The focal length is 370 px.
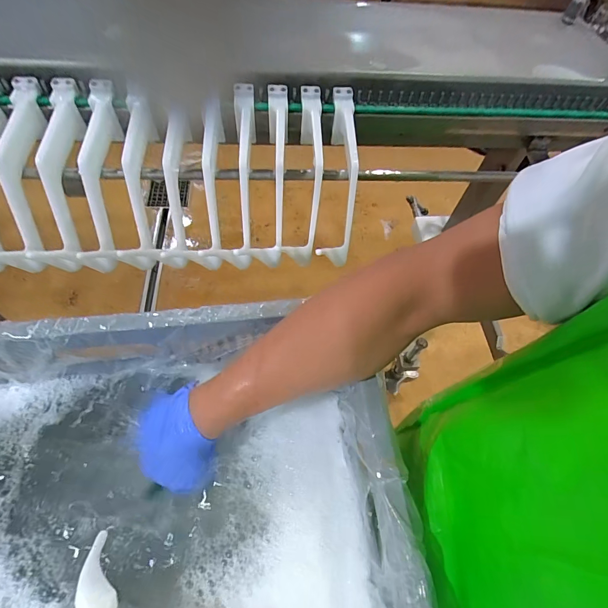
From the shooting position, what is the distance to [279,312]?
1.190 feet

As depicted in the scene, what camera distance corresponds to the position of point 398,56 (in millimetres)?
480

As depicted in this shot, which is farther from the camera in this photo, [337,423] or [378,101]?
[378,101]

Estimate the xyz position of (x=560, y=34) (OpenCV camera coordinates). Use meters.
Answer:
(0.405, -0.427, 0.581)

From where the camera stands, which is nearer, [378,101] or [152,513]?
[152,513]

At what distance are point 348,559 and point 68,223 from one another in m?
0.439

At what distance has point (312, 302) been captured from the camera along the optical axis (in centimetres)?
29.0

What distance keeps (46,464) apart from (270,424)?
0.232m

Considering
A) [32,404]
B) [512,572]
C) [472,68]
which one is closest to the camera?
[512,572]

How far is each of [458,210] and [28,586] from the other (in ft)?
3.059

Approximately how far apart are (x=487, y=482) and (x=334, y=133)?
1.285 ft

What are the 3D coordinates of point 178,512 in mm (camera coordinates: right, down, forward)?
(-118, 196, 345)

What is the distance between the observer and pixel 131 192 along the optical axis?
389 mm

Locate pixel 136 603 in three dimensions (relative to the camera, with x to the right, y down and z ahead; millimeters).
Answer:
(-145, 260, 319)

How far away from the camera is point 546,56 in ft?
1.943

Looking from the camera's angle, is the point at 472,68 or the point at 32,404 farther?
the point at 472,68

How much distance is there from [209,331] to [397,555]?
0.807 feet

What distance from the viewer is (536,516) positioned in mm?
201

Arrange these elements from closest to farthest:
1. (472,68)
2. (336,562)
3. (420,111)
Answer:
(336,562), (420,111), (472,68)

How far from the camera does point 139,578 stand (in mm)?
327

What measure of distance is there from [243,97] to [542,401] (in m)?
0.402

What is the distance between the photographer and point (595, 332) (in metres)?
0.192

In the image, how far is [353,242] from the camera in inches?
78.17
